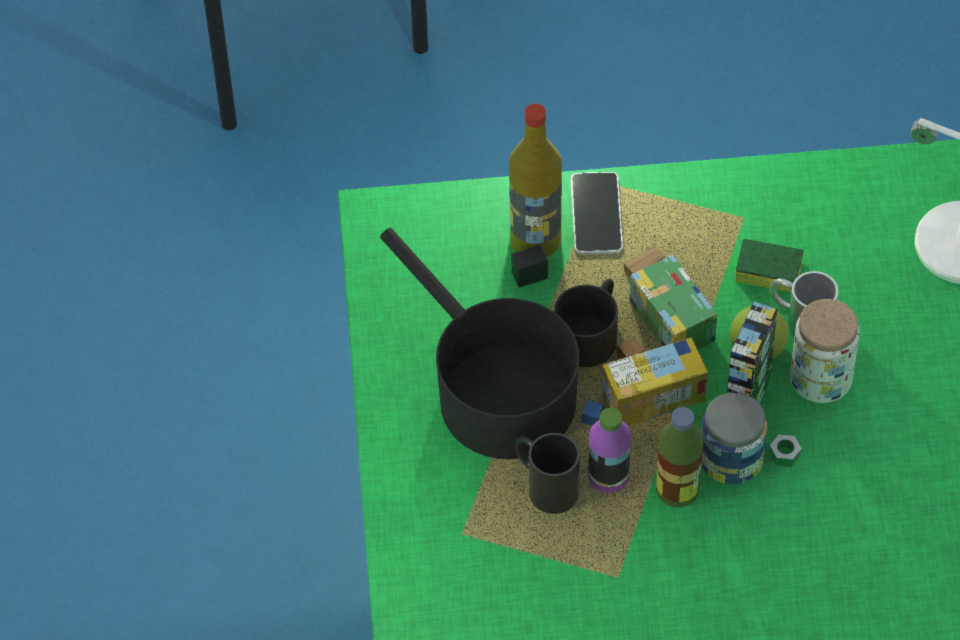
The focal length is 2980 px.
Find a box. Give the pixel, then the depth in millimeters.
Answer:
(753, 353), 4071 millimeters

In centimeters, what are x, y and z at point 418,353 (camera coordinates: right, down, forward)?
(-8.9, 4.8, 430.0)

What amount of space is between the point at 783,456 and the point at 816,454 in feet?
0.180

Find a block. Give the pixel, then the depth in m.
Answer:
(591, 412), 4.209 m

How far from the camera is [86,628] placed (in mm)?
4740

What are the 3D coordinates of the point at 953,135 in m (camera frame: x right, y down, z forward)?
(0.666, -0.259, 4.194)

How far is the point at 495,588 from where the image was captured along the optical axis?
13.384 ft

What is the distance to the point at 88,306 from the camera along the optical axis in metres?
5.093

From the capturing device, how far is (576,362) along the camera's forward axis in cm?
417.2

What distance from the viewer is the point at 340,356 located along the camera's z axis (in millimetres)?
5026

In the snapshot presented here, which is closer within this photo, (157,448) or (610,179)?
(610,179)

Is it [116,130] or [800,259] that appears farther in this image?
[116,130]

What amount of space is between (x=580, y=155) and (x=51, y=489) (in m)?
1.111

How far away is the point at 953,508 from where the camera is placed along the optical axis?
4139mm

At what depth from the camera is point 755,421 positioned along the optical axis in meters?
4.095

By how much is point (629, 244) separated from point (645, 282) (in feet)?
0.450

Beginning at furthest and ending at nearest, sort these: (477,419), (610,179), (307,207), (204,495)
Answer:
(307,207), (204,495), (610,179), (477,419)

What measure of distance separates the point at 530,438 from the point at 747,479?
30.8 centimetres

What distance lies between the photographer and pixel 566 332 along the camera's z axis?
4194mm
